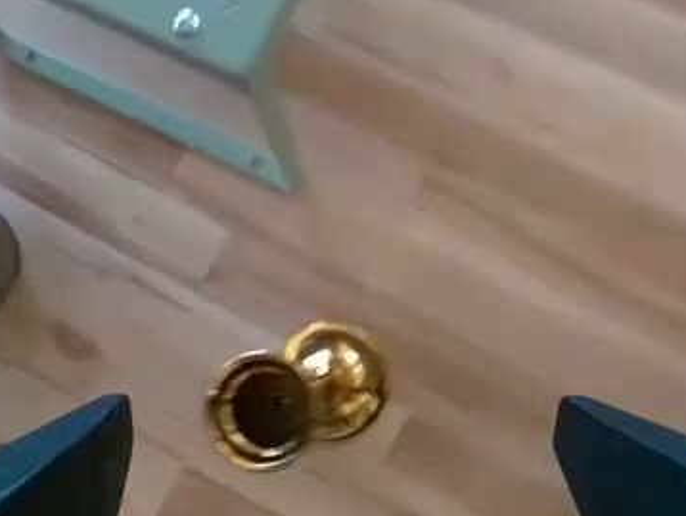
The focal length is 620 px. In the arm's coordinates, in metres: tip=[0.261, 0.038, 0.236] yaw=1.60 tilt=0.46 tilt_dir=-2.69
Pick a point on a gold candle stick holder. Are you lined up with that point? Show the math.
Gold candle stick holder: pixel (290, 398)
Where the gripper would land: (405, 366)
Offset right in the image ≈ -0.026 m
Offset up in the image ≈ -0.002 m
Image right, in the arm's axes = (cos(yaw), sin(yaw)) = (cos(1.60), sin(1.60)) = (-0.029, 1.000)
Image up, in the arm's axes = (-sin(yaw), cos(yaw)) = (-1.000, -0.029)
Move = offset right × image right + offset up × image up = -0.026 × (-0.029, 1.000) + (-0.002) × (-1.000, -0.029) = (0.003, -0.026) m
Goal = tip + move = (0.261, 0.038) + (0.003, -0.026) = (0.264, 0.012) m
Distance to move = √(0.003² + (-0.026)²) = 0.026 m
Lined up (within 0.02 m)? 0.026 ≥ 0.02, so no
